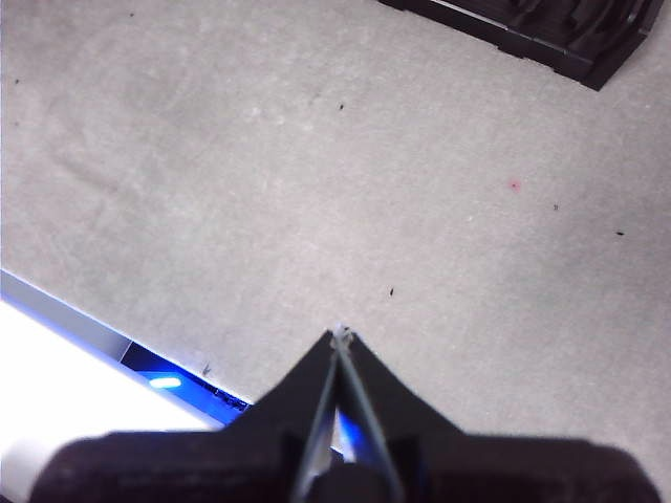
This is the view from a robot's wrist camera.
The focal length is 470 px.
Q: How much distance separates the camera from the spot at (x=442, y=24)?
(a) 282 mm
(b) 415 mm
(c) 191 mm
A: b
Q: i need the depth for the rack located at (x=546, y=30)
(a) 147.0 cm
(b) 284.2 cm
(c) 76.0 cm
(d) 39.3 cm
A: d
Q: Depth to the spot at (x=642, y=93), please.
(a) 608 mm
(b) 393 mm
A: b
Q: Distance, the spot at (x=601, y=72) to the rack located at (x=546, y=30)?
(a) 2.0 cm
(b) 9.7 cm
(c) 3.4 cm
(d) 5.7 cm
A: d
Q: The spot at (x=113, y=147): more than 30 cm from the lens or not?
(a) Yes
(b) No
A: a
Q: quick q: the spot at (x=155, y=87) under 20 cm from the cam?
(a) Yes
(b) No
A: b
